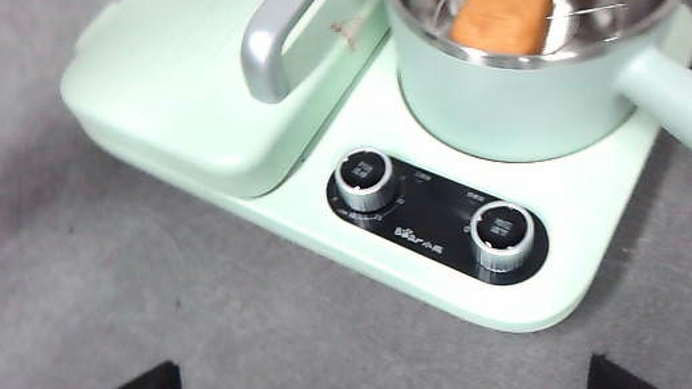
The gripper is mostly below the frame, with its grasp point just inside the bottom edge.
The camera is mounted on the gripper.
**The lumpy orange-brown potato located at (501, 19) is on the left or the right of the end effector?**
Right.

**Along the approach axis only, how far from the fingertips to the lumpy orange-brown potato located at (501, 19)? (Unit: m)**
0.21 meters.

